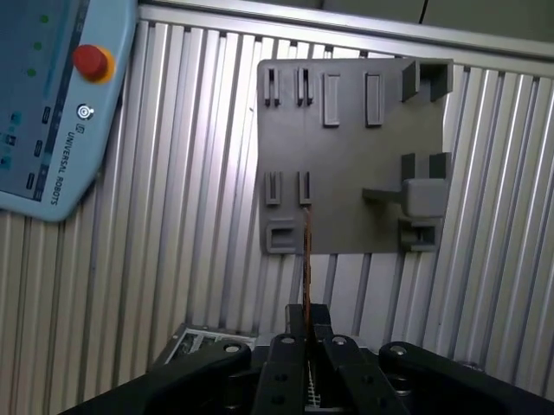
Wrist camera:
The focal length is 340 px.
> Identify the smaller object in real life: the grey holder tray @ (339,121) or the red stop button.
the red stop button
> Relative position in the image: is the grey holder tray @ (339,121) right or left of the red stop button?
right
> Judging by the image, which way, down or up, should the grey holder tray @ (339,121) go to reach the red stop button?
up
